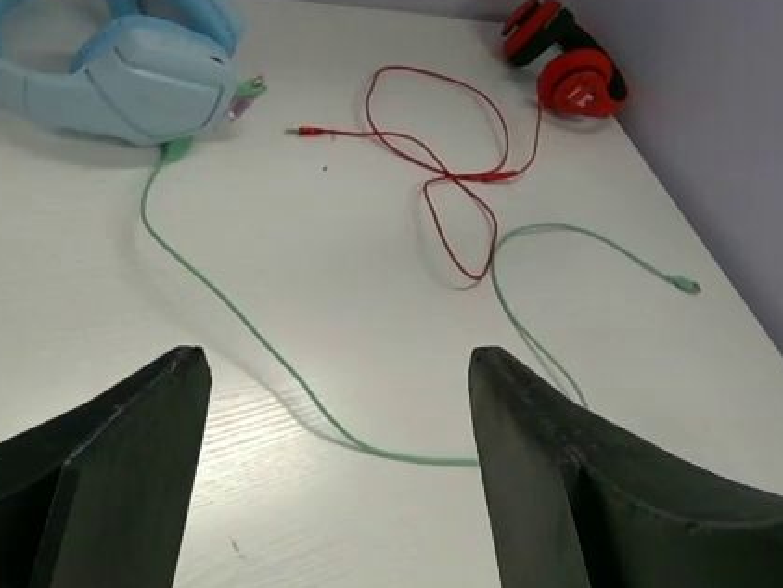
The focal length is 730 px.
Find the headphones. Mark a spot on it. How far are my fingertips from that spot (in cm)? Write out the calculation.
Where the fingertips would meet: at (334, 358), depth ~ 14.9 cm
Headphones: at (583, 84), depth ~ 82.1 cm
Ahead = object depth - fingertip depth = 82.1 - 14.9 = 67.2 cm
Right of the fingertips ~ 25.5 cm
Down from the fingertips ~ -23.7 cm
Straight-line distance = sqrt(ahead**2 + right**2 + down**2) = sqrt(67.2**2 + 25.5**2 + (-23.7)**2) = 75.7 cm
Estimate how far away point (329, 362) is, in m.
0.529
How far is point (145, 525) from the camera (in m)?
0.108
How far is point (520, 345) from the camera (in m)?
0.624
